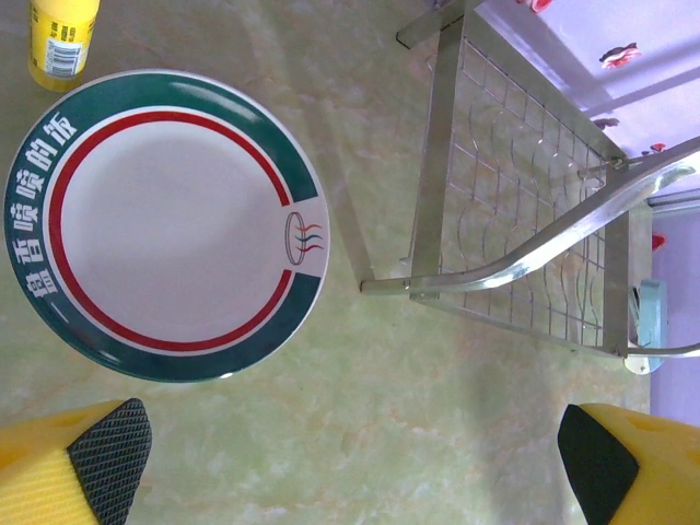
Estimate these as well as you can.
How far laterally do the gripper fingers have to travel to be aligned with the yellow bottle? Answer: Taken left-right from the claw, the yellow bottle is located 5.3 inches to the left.
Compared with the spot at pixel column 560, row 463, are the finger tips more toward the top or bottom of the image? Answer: The finger tips are nearer the top of the image than the spot at pixel column 560, row 463.
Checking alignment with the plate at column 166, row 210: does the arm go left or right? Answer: In this image, the plate sits on the gripper's left.
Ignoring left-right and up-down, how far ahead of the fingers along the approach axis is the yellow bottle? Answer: Ignoring sideways offset, the yellow bottle is ahead of the fingertips along the approach axis by 5.9 inches.
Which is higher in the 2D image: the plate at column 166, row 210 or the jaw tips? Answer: In the 2D image, the plate at column 166, row 210 appears higher than the jaw tips.
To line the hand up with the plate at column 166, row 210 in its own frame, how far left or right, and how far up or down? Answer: The alignment correction needed for the plate at column 166, row 210 in the gripper frame is 5.0 inches to the left and 1.4 inches down.
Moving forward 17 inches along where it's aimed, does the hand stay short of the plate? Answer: No
